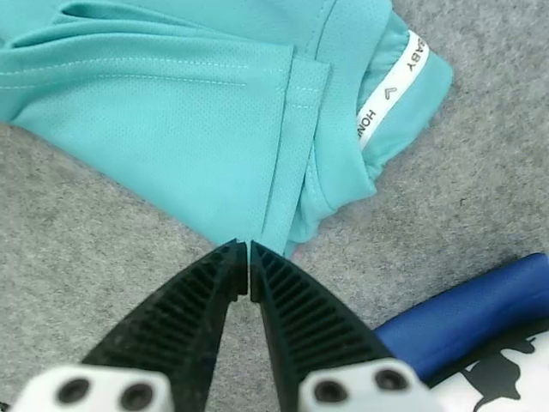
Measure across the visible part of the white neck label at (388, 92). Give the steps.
Real size ≈ 4.7 cm
Edges: (359, 140), (422, 39)
Size in the image = √((422 - 359)² + (140 - 39)²) = 119 px
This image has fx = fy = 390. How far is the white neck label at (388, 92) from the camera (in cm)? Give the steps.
Distance = focal length · real size / size in the image = 390 · 4.7 / 119 = 15.4 cm
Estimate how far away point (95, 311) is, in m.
0.22
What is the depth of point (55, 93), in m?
0.16
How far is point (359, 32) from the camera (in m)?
0.15
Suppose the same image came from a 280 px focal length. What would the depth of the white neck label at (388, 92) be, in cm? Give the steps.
Distance = focal length · real size / size in the image = 280 · 4.7 / 119 = 11.1 cm
